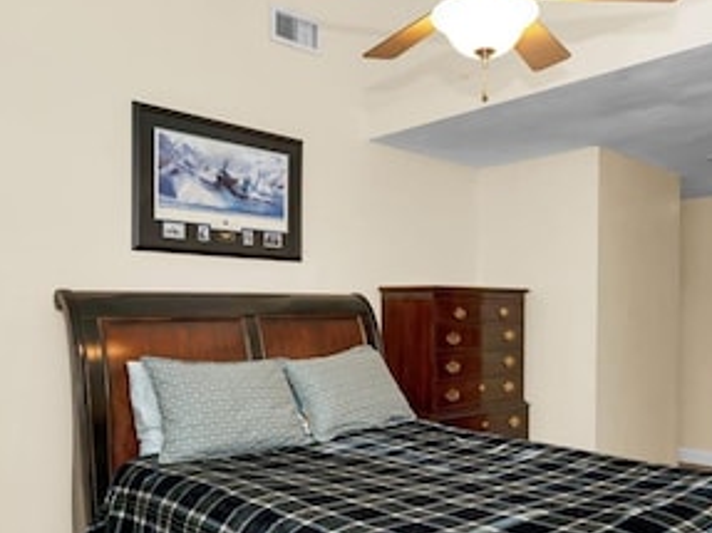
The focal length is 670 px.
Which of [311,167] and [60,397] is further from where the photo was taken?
[311,167]

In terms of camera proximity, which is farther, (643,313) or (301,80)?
(643,313)

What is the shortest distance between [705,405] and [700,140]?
8.47 ft

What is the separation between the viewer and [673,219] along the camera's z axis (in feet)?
15.9

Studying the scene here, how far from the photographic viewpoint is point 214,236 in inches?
130

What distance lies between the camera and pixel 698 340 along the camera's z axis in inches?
215

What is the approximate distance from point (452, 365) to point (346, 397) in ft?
3.65

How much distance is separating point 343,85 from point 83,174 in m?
1.56

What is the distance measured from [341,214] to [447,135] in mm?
768

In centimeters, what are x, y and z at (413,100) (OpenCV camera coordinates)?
(34, -90, 377)

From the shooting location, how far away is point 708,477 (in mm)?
1943

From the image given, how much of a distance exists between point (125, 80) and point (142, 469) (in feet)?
5.50

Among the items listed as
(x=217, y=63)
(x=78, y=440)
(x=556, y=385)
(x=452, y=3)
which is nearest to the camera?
(x=452, y=3)

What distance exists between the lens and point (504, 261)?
4.56 m

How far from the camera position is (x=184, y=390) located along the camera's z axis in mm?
2587

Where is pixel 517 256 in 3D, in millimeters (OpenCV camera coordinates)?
(1116, -57, 4490)

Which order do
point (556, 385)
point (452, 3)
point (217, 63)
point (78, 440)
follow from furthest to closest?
point (556, 385) → point (217, 63) → point (78, 440) → point (452, 3)

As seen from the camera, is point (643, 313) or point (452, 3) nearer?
point (452, 3)

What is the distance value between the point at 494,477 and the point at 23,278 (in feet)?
6.45

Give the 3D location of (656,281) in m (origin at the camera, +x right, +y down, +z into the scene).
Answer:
(2.17, 0.11, 4.61)

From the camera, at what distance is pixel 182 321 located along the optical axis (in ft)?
9.93

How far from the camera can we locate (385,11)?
4.05 m

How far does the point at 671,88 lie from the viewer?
9.99ft
